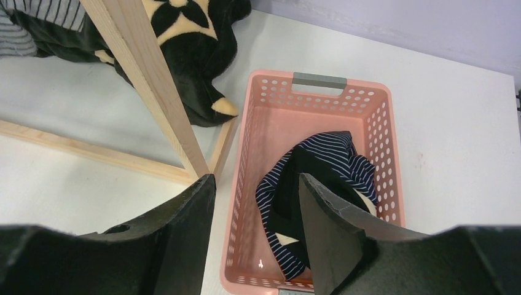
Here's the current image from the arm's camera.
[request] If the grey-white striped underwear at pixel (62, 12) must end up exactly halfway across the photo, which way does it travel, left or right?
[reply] right
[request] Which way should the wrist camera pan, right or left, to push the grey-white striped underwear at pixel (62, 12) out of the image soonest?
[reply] right
